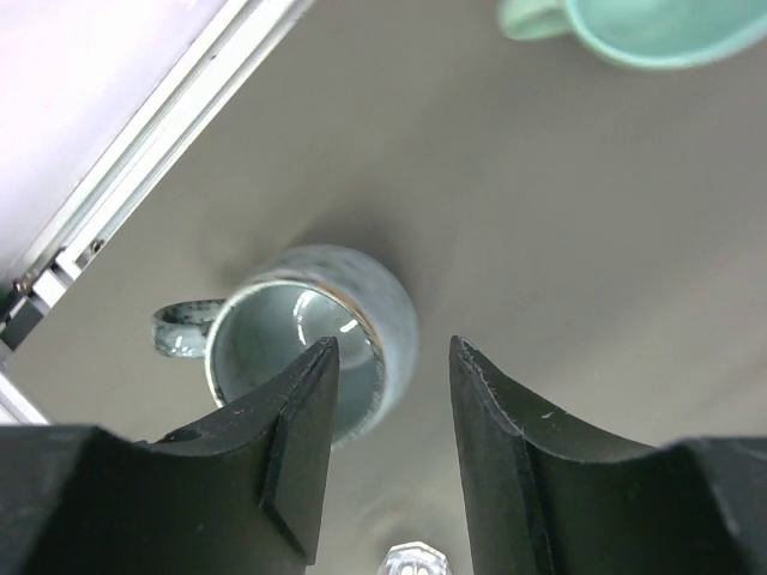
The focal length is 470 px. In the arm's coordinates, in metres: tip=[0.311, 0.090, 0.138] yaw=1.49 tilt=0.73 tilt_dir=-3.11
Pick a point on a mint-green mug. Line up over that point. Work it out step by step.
Mint-green mug: pixel (635, 24)
Spot straight below the gripper: (416, 290)
Offset right in the image ~ 0.103 m
Offset up in the image ~ 0.129 m
Image right, in the arm's axes = (cos(yaw), sin(yaw)) = (cos(1.49), sin(1.49)) = (0.081, 0.997)
Image up, in the arm's axes = (-sin(yaw), cos(yaw)) = (-0.997, 0.081)
Move = offset right * image right + offset up * image up = 0.103 * (0.081, 0.997) + 0.129 * (-0.997, 0.081) = (-0.120, 0.113) m
Goal = tip + move = (0.311, 0.090) + (-0.120, 0.113) = (0.191, 0.203) m
Distance to move = sqrt((-0.120)**2 + 0.113**2) = 0.165 m
Lined up before moving (within 0.02 m)? 0.165 >= 0.02, so no
